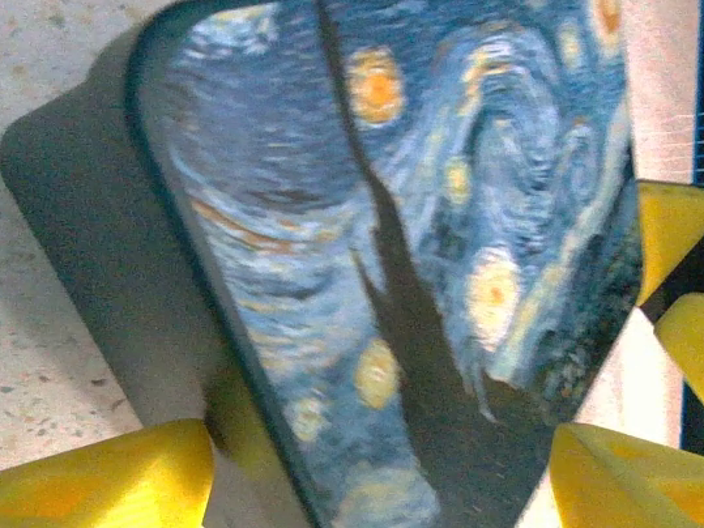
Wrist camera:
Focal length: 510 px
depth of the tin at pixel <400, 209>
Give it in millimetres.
Maybe 87 mm.
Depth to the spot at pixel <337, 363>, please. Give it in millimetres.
It's roughly 78 mm from the lens.
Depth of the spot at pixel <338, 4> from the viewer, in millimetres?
Estimated at 75 mm.
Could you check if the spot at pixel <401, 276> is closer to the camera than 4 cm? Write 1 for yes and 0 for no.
0
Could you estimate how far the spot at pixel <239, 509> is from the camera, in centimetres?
Roughly 9.9 cm from the viewpoint.
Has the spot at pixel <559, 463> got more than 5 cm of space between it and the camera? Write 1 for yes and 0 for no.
1
